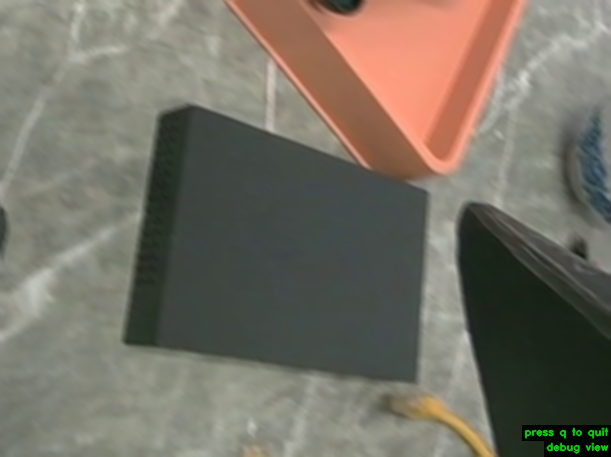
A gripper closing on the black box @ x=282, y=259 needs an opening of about ten centimetres.
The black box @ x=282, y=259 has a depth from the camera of thirty-six centimetres.
